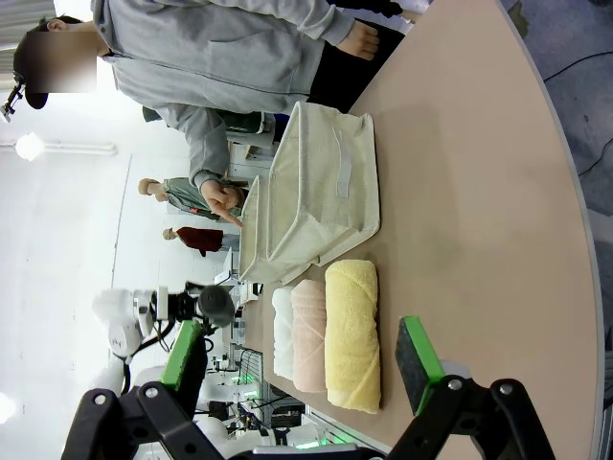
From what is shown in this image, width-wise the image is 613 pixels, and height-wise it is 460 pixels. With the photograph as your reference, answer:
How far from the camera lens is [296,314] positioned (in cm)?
66.4

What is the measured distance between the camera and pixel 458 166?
36.5 centimetres

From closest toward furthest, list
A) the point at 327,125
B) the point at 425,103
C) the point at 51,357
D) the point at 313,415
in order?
the point at 425,103 < the point at 327,125 < the point at 313,415 < the point at 51,357

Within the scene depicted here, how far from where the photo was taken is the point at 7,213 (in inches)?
168.35

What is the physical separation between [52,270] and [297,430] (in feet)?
17.36

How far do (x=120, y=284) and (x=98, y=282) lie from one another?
0.37m

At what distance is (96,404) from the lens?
77 millimetres

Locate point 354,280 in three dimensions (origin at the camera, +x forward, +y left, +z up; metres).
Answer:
(0.489, -0.067, -0.062)

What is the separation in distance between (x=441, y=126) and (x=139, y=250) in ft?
18.35

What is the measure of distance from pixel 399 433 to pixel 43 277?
19.211ft

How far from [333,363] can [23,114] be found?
589.9 centimetres

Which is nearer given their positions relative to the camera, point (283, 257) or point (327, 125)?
point (327, 125)

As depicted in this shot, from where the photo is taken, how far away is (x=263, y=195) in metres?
0.80

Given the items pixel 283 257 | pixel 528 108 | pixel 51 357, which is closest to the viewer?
pixel 528 108

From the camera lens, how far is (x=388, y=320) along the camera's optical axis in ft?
1.57

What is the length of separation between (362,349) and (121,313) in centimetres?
62.7

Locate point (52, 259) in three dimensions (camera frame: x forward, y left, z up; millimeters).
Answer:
(4498, 4083, -357)

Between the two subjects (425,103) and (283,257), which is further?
(283,257)

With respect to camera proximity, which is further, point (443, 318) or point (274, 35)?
point (274, 35)

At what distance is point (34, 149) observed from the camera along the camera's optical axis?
4.40m

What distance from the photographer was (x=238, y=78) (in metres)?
0.71

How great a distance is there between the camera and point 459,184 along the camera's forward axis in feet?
1.19

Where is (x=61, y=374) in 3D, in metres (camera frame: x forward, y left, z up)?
(4.090, 3.775, -2.106)
